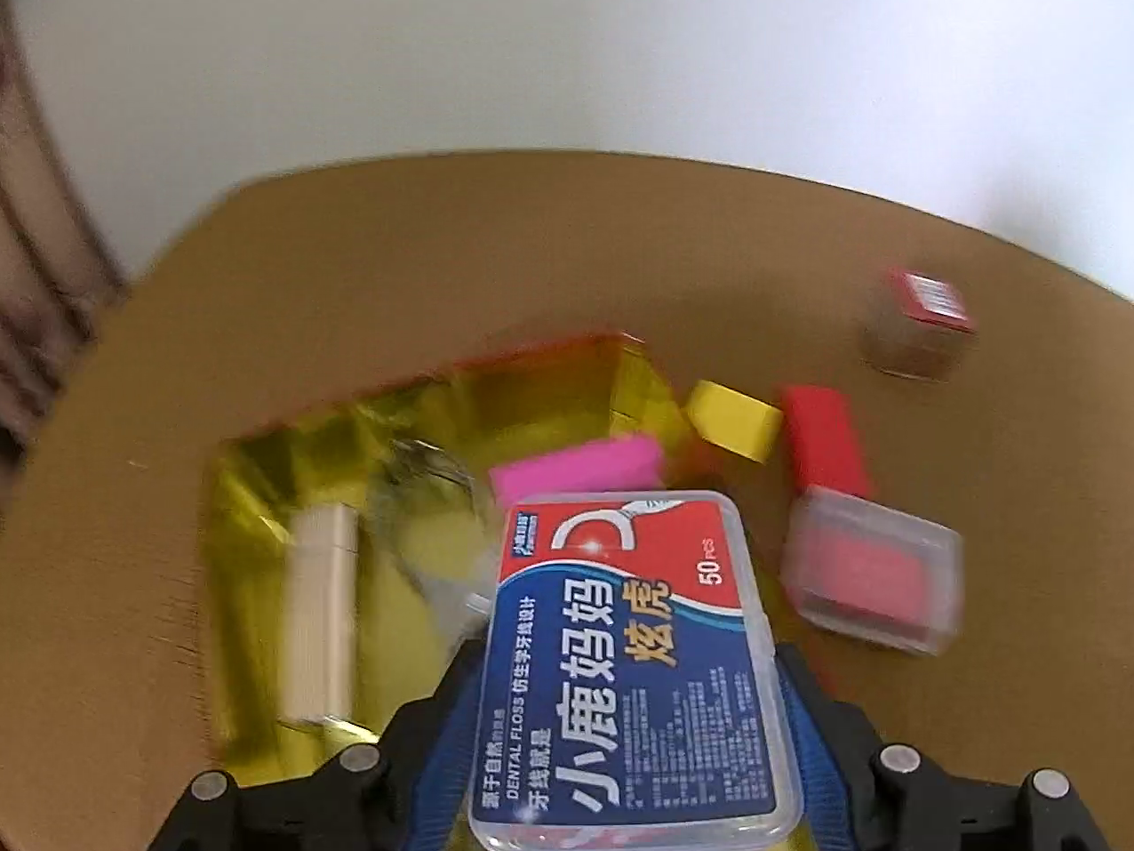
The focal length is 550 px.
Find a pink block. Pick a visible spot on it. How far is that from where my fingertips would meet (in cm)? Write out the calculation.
Where the fingertips would meet: at (630, 641), depth ≈ 13.1 cm
Pink block: at (577, 466), depth ≈ 18.1 cm
Forward = object depth - fingertip depth = 18.1 - 13.1 = 5.0 cm
Right of the fingertips ≈ -1.8 cm
Down from the fingertips ≈ -4.6 cm
Straight-line distance = sqrt(forward^2 + right^2 + down^2) = sqrt(5.0^2 + (-1.8)^2 + (-4.6)^2) = 7.0 cm
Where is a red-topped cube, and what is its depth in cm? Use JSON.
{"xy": [923, 324], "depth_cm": 23.2}
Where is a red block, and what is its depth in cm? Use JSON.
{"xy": [826, 439], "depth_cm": 21.0}
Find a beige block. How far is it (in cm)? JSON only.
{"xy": [323, 610], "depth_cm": 15.2}
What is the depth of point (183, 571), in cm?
18.3
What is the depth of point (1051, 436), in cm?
25.2
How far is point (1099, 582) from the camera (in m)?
0.210
